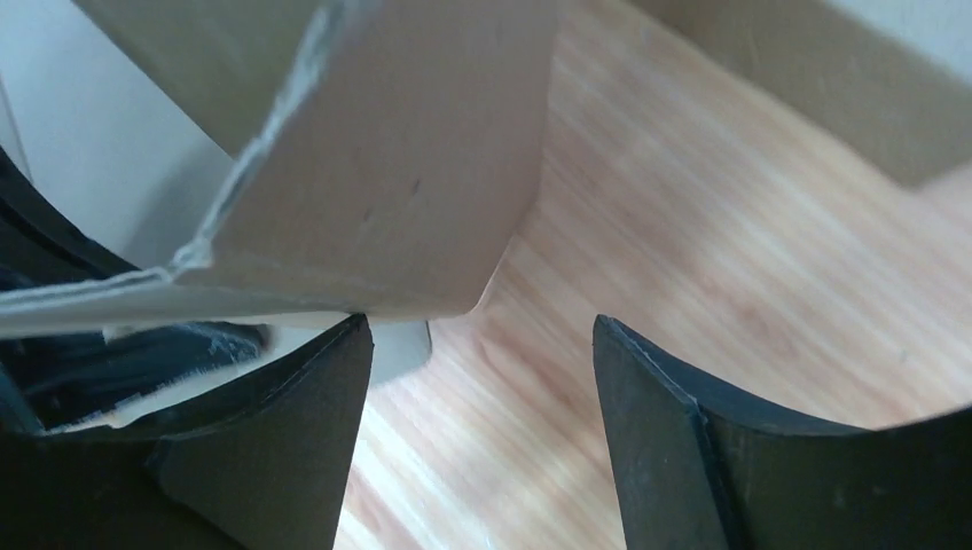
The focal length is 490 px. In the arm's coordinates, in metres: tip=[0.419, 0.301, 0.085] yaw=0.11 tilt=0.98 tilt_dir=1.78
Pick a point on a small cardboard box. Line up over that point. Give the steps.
Small cardboard box: pixel (345, 197)
Spot straight below the gripper: (492, 327)
Offset right in the picture ≈ -0.006 m
Offset up in the picture ≈ 0.025 m
Picture right, in the arm's axes = (cos(yaw), sin(yaw)) = (cos(0.11), sin(0.11)) = (0.994, 0.110)
Picture up, in the arm's axes = (-sin(yaw), cos(yaw)) = (-0.110, 0.994)
Move = offset right × picture right + offset up × picture up = -0.006 × (0.994, 0.110) + 0.025 × (-0.110, 0.994) = (-0.009, 0.024) m
Goal = tip + move = (0.419, 0.301) + (-0.009, 0.024) = (0.410, 0.325) m
Length of the move = √((-0.009)² + 0.024²) = 0.026 m
Lined up already (within 0.02 m)? 0.026 ≥ 0.02, so no
